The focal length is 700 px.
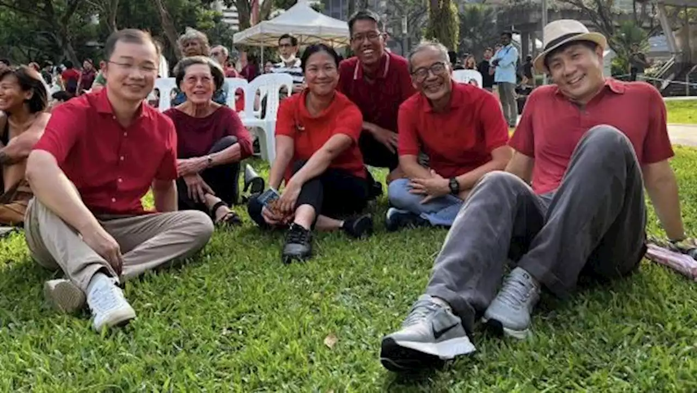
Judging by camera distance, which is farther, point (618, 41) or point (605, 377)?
point (618, 41)

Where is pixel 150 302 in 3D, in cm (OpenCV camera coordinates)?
(-94, 50, 332)

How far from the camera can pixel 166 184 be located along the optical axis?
4.11m

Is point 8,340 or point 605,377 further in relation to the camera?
point 8,340

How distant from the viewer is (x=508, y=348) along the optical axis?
2570mm

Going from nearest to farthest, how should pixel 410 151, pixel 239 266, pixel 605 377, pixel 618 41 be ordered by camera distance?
pixel 605 377 → pixel 239 266 → pixel 410 151 → pixel 618 41

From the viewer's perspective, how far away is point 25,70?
15.8 ft

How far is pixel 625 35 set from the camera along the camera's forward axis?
42188 mm

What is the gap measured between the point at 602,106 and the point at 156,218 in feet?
7.79

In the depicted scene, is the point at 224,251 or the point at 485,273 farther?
the point at 224,251

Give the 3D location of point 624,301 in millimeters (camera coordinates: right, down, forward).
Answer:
(1143, 435, 2893)

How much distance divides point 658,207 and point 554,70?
0.78 meters

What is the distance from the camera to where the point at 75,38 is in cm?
4350

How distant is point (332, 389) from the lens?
2.39m

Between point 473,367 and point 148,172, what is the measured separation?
7.18ft

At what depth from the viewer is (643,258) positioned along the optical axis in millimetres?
3361

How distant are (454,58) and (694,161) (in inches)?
168

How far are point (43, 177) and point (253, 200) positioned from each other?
1573 millimetres

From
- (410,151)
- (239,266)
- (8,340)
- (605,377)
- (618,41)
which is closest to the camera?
(605,377)

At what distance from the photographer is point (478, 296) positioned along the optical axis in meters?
2.54

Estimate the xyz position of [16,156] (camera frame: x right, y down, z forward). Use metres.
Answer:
(-2.26, -0.27, 4.75)

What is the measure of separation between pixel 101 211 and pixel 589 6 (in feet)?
150

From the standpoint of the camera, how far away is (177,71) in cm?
538
